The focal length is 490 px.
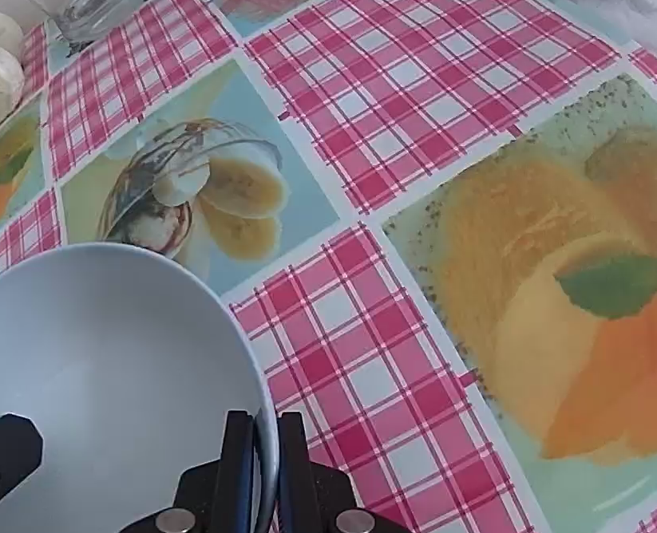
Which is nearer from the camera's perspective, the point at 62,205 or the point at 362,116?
the point at 362,116

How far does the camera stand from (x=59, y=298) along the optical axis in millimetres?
134

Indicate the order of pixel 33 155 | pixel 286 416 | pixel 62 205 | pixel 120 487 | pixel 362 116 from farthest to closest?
pixel 33 155 > pixel 62 205 > pixel 362 116 > pixel 120 487 > pixel 286 416

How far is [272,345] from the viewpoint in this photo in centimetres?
15.7

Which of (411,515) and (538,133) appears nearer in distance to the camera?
(411,515)

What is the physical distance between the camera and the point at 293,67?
20.7 centimetres

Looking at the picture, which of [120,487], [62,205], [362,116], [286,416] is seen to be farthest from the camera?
[62,205]

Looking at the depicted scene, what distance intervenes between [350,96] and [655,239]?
125 millimetres

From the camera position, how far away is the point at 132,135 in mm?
226

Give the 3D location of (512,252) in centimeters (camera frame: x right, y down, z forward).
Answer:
(5.7, -0.5, 14.4)

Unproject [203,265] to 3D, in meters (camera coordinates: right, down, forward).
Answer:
(-0.046, -0.001, 0.179)

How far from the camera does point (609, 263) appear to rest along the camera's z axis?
0.433 ft

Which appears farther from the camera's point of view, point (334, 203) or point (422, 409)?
point (334, 203)

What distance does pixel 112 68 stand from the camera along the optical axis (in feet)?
0.857

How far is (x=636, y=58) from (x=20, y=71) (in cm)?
37.6

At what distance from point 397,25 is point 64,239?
0.187 metres

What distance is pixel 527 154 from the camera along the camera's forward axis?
0.154 metres

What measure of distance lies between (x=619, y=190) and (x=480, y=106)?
0.058 meters

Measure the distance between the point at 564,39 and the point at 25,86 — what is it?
363 mm

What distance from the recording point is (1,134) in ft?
0.957

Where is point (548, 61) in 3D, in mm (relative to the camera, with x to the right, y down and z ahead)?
(88, -80, 167)

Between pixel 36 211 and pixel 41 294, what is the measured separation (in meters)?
0.129

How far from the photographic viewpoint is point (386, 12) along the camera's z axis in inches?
8.05
